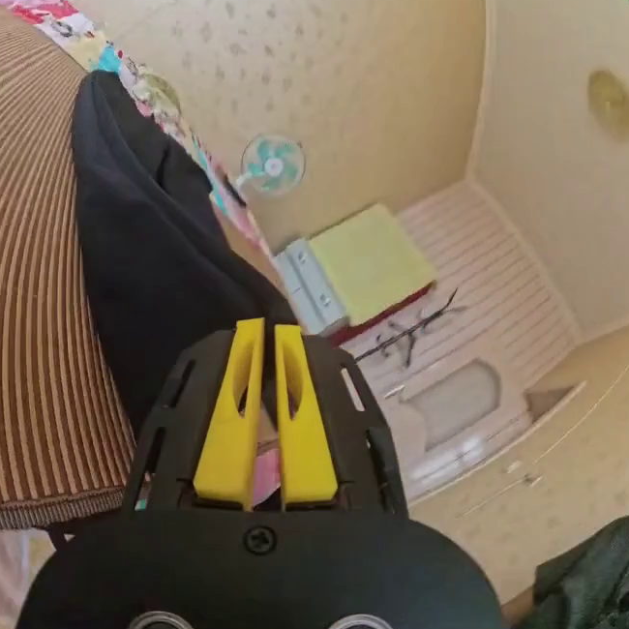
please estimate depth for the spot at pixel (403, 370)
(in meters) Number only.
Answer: 3.41
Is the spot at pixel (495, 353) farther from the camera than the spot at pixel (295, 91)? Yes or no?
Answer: yes
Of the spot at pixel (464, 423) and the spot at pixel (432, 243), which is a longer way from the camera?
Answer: spot at pixel (432, 243)
